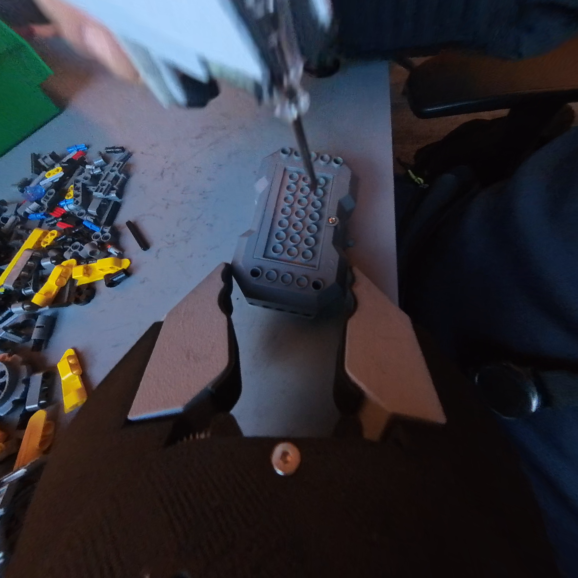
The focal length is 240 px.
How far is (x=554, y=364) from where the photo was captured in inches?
4.72

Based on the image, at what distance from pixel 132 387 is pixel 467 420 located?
0.290ft

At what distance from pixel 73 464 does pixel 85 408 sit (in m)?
0.014

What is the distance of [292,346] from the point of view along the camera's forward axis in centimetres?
15.3

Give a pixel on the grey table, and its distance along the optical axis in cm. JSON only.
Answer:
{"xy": [187, 175], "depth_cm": 20.7}

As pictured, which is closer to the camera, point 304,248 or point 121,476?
point 121,476

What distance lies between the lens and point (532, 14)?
0.189 m

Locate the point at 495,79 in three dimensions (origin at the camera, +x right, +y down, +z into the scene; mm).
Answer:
(215, -219, 252)

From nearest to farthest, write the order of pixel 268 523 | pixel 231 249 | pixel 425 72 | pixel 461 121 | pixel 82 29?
pixel 268 523 < pixel 82 29 < pixel 231 249 < pixel 425 72 < pixel 461 121

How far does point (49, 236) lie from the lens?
0.634 feet

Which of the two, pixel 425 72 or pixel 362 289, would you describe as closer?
pixel 362 289

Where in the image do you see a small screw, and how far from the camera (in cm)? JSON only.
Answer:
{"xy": [333, 219], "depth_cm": 13.6}

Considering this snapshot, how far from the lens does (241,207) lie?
19.1 centimetres

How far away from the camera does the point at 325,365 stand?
5.80 inches

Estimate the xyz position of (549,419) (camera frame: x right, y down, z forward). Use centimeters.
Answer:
(13.1, 6.5, 12.2)

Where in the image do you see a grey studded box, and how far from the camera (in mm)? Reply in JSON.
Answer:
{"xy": [297, 219], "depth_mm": 135}

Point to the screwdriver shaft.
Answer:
(305,150)

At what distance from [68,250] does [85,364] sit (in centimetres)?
8.8

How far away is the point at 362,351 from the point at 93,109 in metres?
0.345

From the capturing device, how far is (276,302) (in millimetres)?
130

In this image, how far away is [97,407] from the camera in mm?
63

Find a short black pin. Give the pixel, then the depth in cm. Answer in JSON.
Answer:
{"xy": [137, 235], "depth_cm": 18.7}
